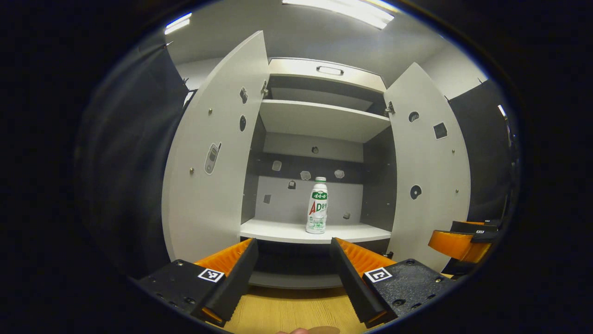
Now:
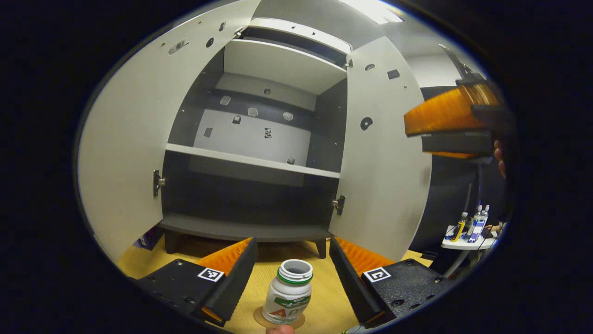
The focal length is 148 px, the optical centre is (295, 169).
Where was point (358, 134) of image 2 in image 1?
[408, 201]
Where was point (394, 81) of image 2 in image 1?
[442, 142]
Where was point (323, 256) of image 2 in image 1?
hidden
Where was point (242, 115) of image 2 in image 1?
[296, 180]
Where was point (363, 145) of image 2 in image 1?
[413, 214]
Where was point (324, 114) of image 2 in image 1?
[374, 168]
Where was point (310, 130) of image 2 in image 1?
[362, 183]
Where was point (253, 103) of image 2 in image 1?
[304, 165]
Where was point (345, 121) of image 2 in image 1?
[396, 182]
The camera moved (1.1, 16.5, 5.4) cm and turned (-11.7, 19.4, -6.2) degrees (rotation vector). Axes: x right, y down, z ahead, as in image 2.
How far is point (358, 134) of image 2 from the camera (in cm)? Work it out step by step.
In image 1: (408, 201)
Lens distortion: too large to triangulate
Depth ≈ 37.6 cm
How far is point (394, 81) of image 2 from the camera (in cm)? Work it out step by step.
In image 1: (442, 142)
Lens distortion: too large to triangulate
Depth ≈ 24.9 cm
